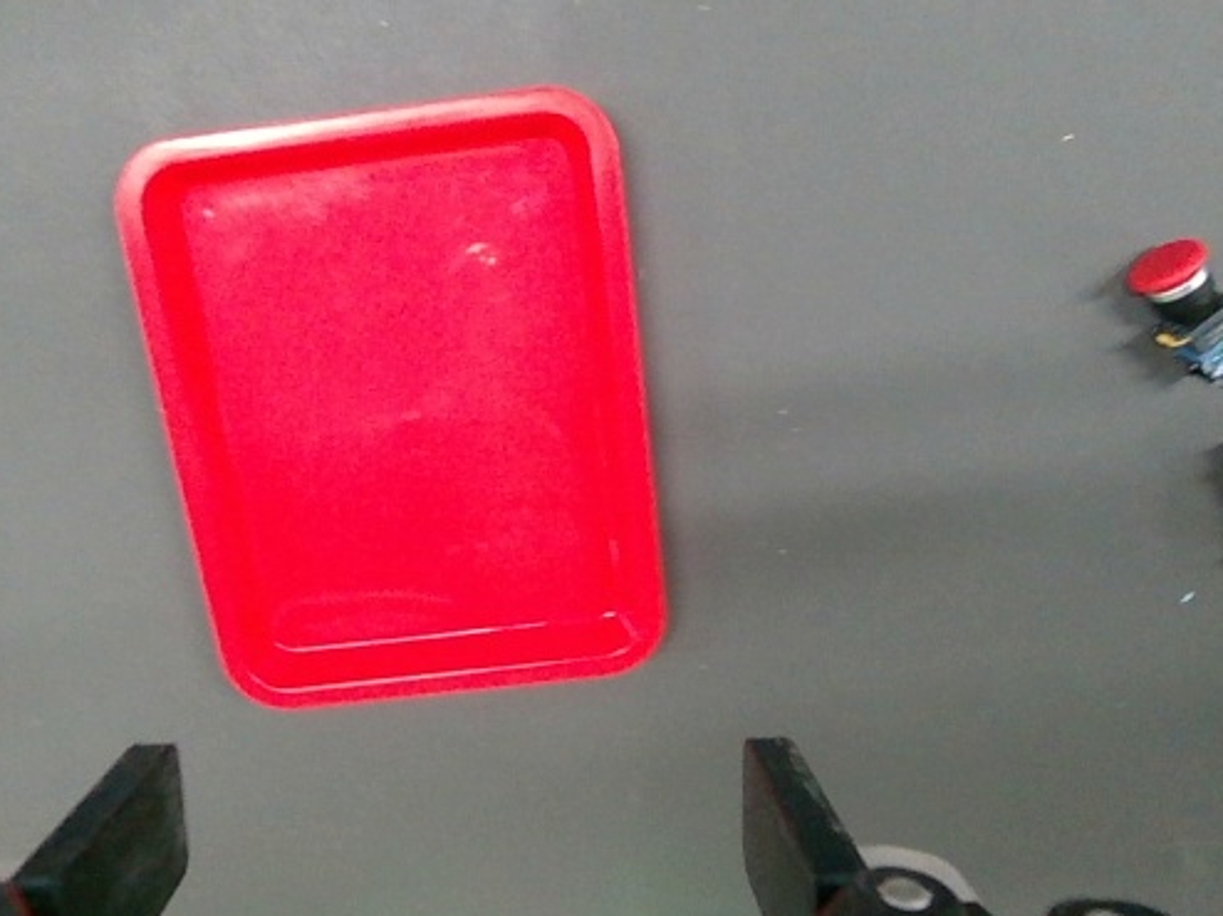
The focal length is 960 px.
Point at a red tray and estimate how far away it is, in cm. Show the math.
Pixel: (384, 295)
Edge pixels: (358, 115), (438, 689)
Apparent size = sqrt((438 - 358)^2 + (689 - 115)^2) = 580 px
Actual size ≈ 33.4 cm
Depth = focal length * actual size / apparent size = 960 * 33.4 / 580 = 55.3 cm
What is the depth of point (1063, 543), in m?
0.575
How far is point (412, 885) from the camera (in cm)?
64.7
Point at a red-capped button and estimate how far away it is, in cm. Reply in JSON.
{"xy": [1167, 268], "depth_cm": 50.8}
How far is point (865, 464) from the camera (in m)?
0.563
